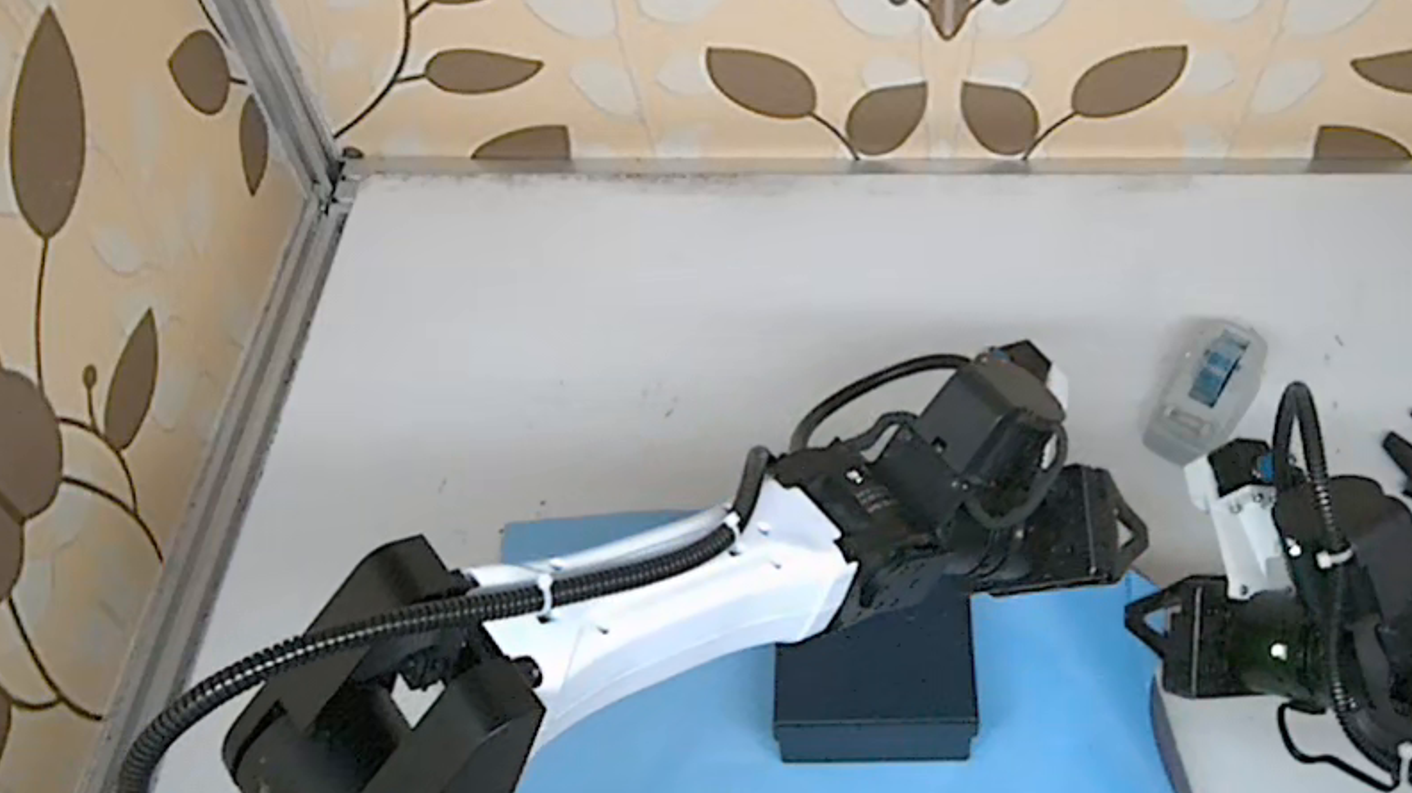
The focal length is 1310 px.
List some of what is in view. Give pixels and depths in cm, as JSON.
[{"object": "dark blue gift box", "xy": [903, 686], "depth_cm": 84.2}, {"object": "grey tape dispenser", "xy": [1209, 369], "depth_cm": 102.1}]
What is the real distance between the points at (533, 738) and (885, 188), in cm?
82.1
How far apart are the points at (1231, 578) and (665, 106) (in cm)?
69.1
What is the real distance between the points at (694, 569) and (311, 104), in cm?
85.4
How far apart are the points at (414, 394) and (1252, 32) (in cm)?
77.8
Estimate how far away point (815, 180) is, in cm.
122.5
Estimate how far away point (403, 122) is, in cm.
123.5
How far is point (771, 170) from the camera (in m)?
1.232
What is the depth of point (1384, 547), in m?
0.638
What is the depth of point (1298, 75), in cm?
118.4
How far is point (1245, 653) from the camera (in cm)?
73.0
